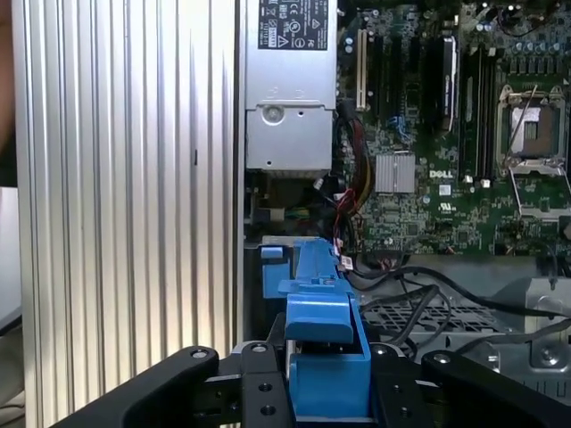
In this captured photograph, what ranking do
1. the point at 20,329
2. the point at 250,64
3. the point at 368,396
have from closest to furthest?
the point at 368,396 → the point at 250,64 → the point at 20,329

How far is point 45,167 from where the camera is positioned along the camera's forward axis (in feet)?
1.364

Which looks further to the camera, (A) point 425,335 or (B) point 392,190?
(B) point 392,190

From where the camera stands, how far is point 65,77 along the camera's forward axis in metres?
0.412

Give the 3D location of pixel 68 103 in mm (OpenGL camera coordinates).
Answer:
(-255, 136, -412)

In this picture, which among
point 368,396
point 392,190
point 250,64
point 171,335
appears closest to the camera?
point 368,396

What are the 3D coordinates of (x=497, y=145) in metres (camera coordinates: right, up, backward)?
(0.241, 0.083, -0.397)

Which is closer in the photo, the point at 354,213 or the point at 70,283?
the point at 354,213

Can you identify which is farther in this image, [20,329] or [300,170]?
[20,329]

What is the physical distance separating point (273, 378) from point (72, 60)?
1.521 feet

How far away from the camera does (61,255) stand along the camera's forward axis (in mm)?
420

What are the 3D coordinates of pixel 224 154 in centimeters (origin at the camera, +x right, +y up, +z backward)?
(-7.2, 7.6, -42.0)

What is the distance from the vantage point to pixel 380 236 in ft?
1.325

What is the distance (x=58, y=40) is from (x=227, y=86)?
206 mm

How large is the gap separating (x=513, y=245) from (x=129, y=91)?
0.482m

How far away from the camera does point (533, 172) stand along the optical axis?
0.401 meters

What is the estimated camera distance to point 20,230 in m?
0.421

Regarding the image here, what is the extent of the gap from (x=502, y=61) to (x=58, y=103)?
1.683 feet

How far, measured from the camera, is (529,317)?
327 millimetres

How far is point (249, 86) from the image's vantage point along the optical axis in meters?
0.253

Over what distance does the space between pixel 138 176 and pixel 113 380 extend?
0.250 m

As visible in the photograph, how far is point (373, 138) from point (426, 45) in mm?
118

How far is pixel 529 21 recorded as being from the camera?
390mm
